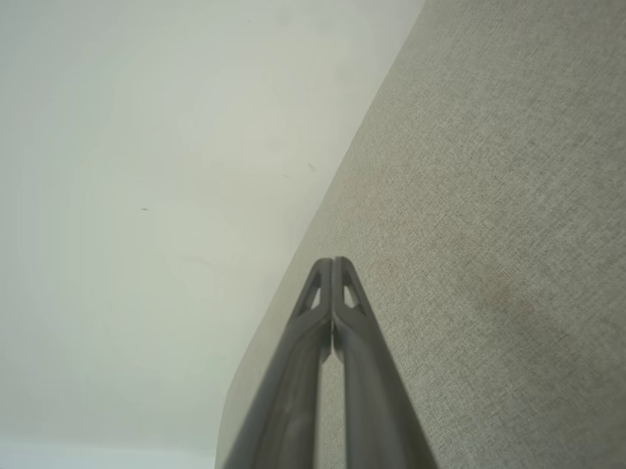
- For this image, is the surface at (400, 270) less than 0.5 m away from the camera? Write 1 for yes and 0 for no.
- 1
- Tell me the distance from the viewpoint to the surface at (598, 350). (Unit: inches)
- About 4.0 in
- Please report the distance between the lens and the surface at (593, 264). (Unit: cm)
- About 11.3 cm
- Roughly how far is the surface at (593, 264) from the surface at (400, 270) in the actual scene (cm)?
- About 12.0 cm
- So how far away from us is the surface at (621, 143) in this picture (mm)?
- About 117 mm
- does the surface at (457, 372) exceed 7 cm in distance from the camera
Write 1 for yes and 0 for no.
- 1
